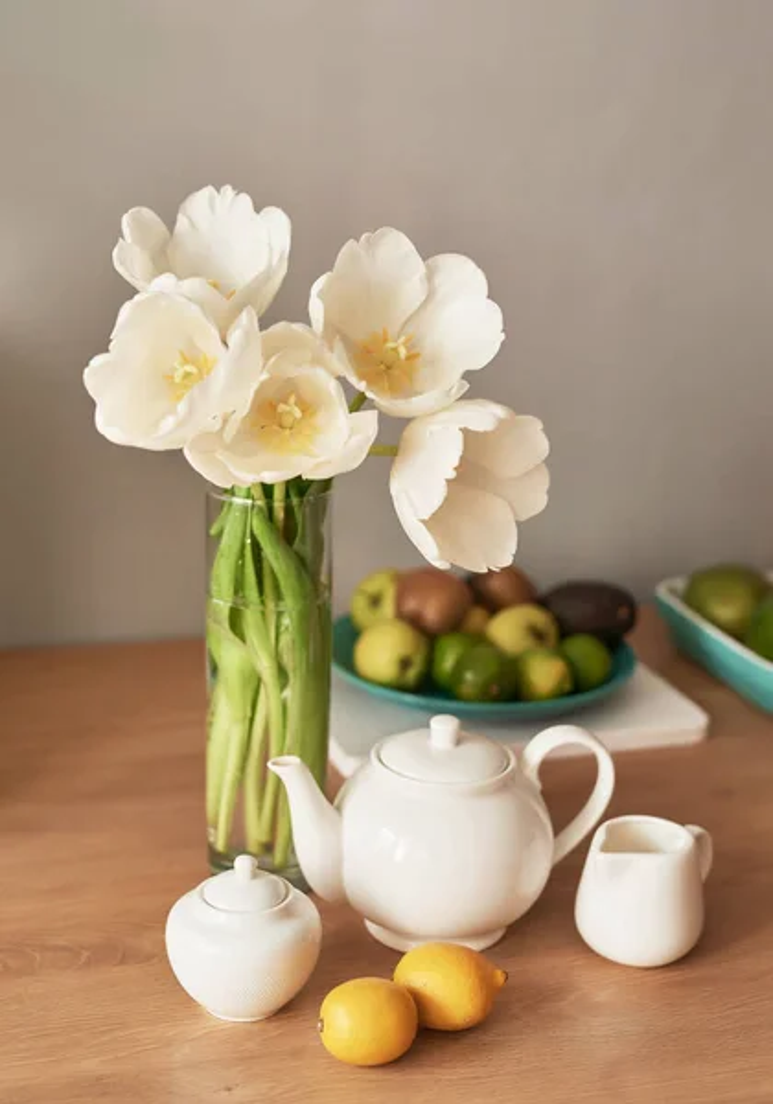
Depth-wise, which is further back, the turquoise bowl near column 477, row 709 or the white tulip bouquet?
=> The turquoise bowl
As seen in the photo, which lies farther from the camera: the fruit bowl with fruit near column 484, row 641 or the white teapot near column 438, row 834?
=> The fruit bowl with fruit
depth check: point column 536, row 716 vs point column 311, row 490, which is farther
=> Point column 536, row 716
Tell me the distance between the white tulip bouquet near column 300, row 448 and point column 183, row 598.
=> Approximately 2 feet
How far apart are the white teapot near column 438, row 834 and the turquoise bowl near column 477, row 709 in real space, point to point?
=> Approximately 1 foot
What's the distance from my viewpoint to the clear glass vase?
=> Approximately 5 feet
